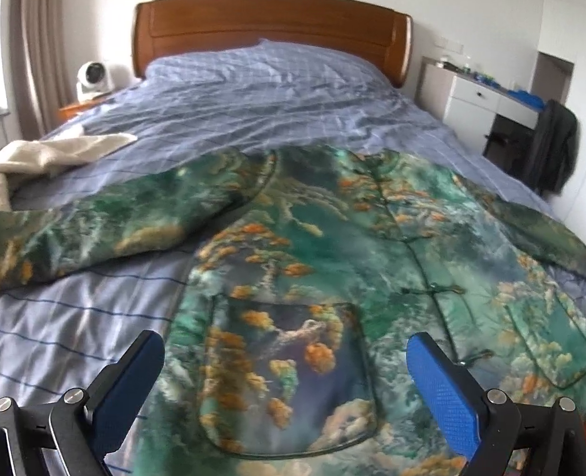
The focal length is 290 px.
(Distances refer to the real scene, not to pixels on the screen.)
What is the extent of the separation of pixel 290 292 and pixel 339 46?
1.897m

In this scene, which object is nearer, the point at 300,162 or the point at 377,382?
the point at 377,382

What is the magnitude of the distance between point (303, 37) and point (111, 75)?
144.4 cm

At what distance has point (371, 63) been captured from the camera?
5.199 ft

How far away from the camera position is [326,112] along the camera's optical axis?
0.961 meters

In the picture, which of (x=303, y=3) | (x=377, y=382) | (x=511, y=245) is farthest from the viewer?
(x=303, y=3)

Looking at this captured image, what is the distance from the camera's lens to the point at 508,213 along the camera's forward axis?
1.566 ft

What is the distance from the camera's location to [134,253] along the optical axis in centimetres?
31.5

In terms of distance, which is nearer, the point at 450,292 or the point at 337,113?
the point at 450,292

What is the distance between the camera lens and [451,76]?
1.473 m

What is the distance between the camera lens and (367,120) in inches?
36.14

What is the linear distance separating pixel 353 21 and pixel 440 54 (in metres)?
0.776

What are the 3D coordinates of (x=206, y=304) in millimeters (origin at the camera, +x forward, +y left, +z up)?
(263, 82, -62)

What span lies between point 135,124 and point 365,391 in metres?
0.870

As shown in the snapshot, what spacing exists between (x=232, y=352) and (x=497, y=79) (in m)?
2.866

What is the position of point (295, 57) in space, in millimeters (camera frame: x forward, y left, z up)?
(1405, -20, 1007)

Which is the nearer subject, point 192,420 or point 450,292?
point 192,420

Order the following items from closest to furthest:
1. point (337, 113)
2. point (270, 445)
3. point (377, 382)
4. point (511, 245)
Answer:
1. point (270, 445)
2. point (377, 382)
3. point (511, 245)
4. point (337, 113)

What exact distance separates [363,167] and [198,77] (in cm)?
123.2

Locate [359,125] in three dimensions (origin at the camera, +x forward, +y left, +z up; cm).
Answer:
(86.3, -21.0, 35.6)

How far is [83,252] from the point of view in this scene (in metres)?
0.290

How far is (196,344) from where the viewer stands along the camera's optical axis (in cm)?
22.8

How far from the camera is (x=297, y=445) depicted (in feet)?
0.566
